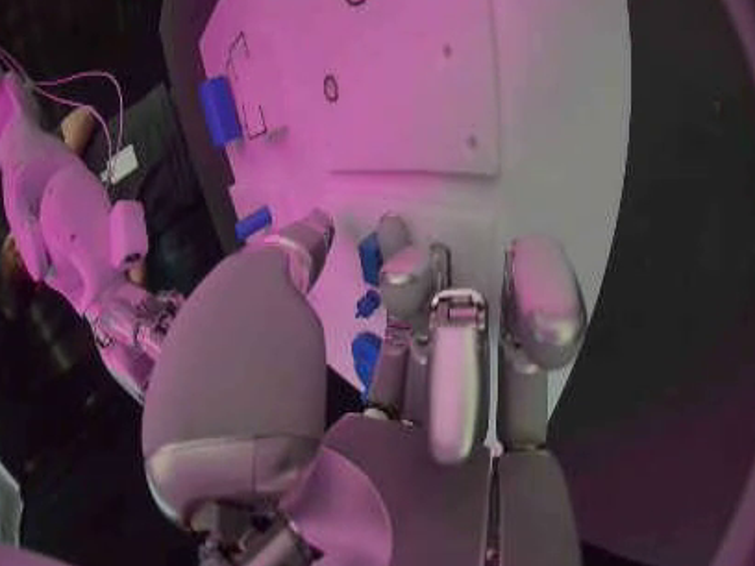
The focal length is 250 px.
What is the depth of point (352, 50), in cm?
10.1
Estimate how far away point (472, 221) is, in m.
0.102
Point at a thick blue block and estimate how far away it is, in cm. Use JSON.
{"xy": [215, 97], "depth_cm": 19.8}
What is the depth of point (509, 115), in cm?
7.5
